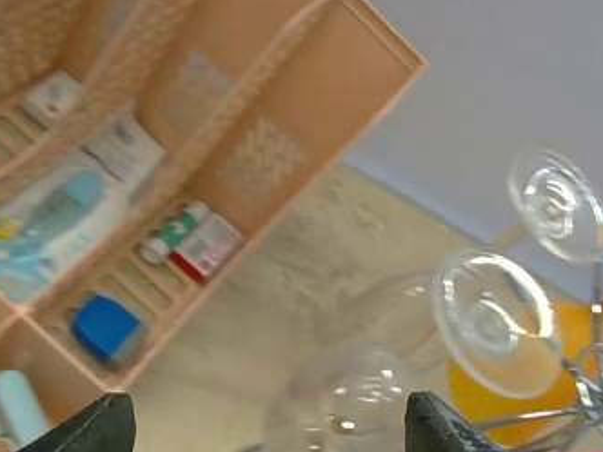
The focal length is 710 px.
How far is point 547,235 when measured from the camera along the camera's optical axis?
35.3cm

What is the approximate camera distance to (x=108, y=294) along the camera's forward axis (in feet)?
1.905

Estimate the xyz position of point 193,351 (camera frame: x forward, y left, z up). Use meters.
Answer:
(0.607, 0.094, -0.109)

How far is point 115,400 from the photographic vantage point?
13.4 cm

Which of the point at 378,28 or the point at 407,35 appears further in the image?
the point at 407,35

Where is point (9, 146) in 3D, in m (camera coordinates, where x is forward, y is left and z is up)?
(0.607, 0.247, 0.067)

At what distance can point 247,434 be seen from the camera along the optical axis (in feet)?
1.943

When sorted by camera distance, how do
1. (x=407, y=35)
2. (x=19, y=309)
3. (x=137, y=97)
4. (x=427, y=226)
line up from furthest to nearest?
(x=427, y=226), (x=407, y=35), (x=137, y=97), (x=19, y=309)

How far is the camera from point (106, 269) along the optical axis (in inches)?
23.33

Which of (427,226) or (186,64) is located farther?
(427,226)

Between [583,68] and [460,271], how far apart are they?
55.2 cm

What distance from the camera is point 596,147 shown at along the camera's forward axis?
2.765 ft

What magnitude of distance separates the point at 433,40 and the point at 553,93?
0.494 feet

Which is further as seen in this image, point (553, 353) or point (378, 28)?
point (378, 28)

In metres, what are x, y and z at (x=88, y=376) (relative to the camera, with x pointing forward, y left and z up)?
(0.446, 0.137, -0.097)

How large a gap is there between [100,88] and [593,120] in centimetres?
55.8

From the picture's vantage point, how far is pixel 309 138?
0.590 meters

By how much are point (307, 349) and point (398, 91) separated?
0.279 metres

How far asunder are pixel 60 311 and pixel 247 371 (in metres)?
0.172

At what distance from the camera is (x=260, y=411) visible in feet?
2.007

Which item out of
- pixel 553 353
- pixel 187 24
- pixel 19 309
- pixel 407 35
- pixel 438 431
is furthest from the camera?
pixel 407 35

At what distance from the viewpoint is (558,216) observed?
36.5cm

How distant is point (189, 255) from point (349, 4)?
257 millimetres
